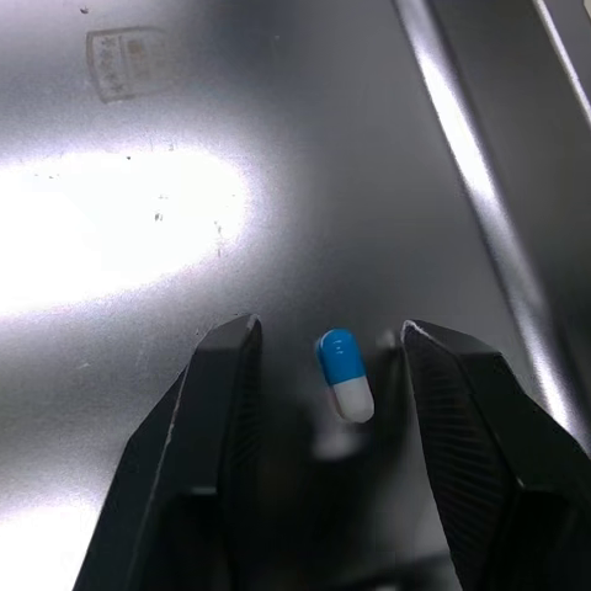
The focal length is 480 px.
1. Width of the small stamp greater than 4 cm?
No.
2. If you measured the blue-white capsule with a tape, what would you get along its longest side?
Approximately 2.0 cm.
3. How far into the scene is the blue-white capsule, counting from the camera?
Approximately 10.2 cm.
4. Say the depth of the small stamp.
Approximately 11.4 cm.
